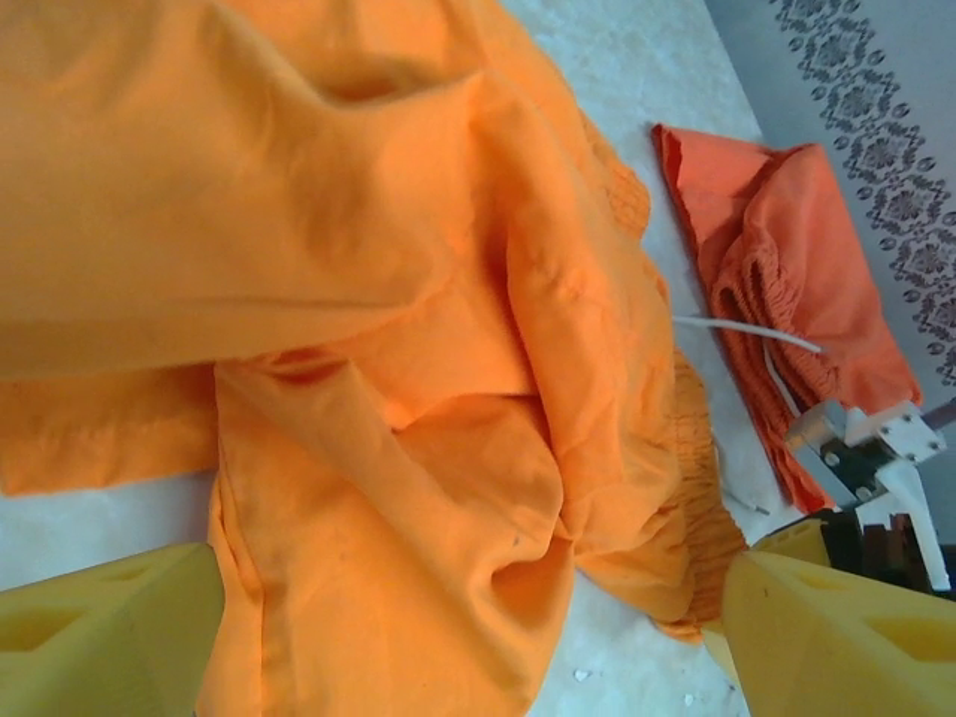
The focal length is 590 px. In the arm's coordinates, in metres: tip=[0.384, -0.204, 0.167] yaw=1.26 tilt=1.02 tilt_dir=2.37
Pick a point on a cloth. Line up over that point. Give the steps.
Cloth: pixel (771, 238)
Going straight down, the gripper lands at: (257, 595)
Error right in the image: about 0.346 m
Error up in the image: about 0.264 m
Image right, in the arm's axes = (cos(yaw), sin(yaw)) = (cos(1.26), sin(1.26)) = (0.306, 0.952)
Image up, in the arm's axes = (-sin(yaw), cos(yaw)) = (-0.952, 0.306)
Move = error right * image right + error up * image up = 0.346 * (0.306, 0.952) + 0.264 * (-0.952, 0.306) = (-0.145, 0.410) m
Goal = tip + move = (0.384, -0.204) + (-0.145, 0.410) = (0.239, 0.206) m
Length of the move = sqrt((-0.145)^2 + 0.410^2) = 0.435 m
Lined up before moving (within 0.02 m)? 0.435 >= 0.02, so no
